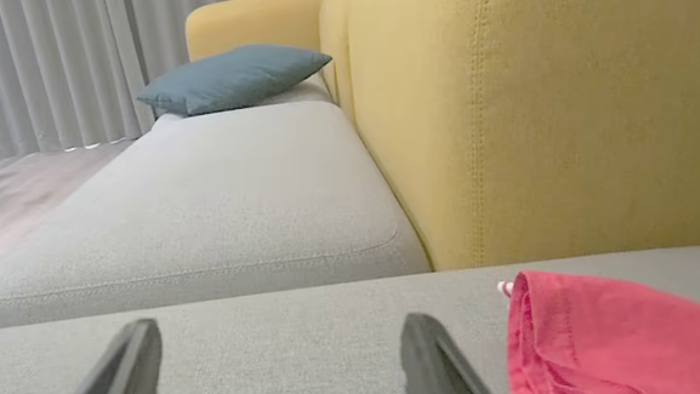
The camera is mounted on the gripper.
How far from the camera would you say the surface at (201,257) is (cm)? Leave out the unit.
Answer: 65.6
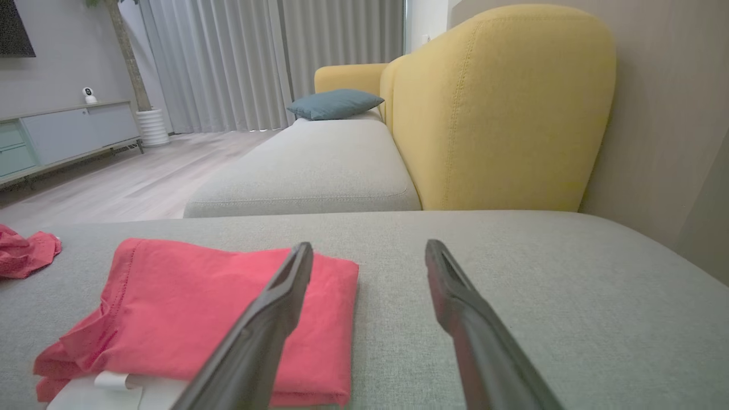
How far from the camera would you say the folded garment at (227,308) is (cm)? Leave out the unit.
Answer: 19.9
